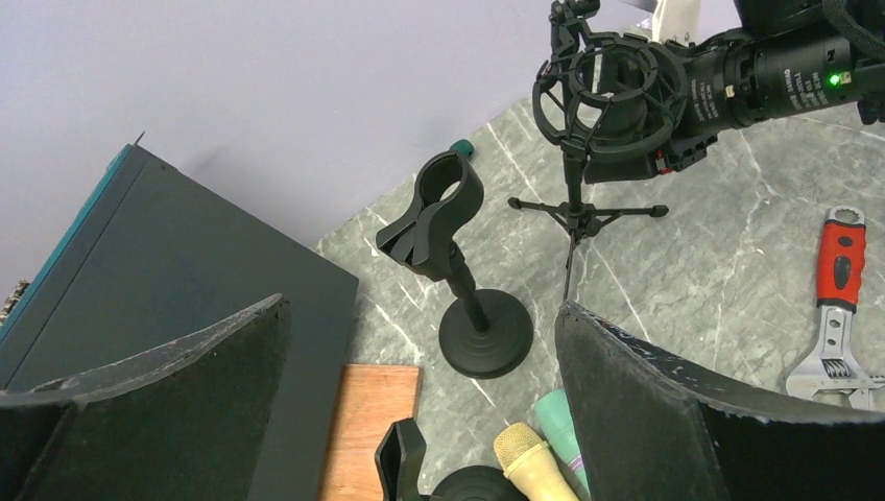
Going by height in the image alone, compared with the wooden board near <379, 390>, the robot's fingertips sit higher.
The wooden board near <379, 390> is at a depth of 51.3 cm.
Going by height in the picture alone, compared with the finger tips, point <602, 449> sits lower.
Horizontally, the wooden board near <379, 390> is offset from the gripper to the left.
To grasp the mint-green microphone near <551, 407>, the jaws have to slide right.
